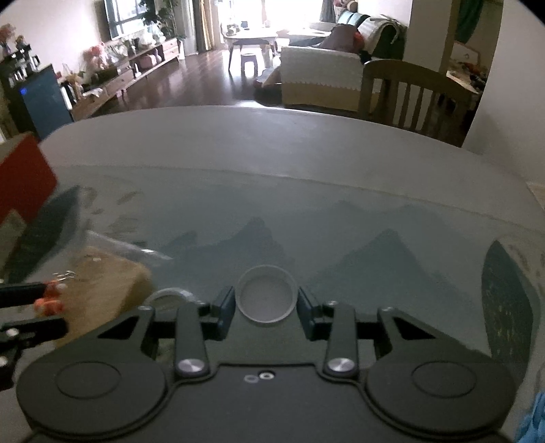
I want to know how far pixel (290, 30) is from the camera. Answer: Around 302.2 centimeters.
I want to know how far pixel (123, 90) is from the camera. Answer: Around 251.2 centimeters.
I want to know how far pixel (268, 322) is from the camera. Answer: Around 12.2 centimeters.
I want to know how far pixel (231, 126) is from the camera. Answer: Around 36.8 centimeters.
I want to know how far pixel (362, 91) is from the camera. Answer: Around 75.0 centimeters.
I want to know how far pixel (166, 62) is from the camera. Answer: Around 339.0 centimeters.
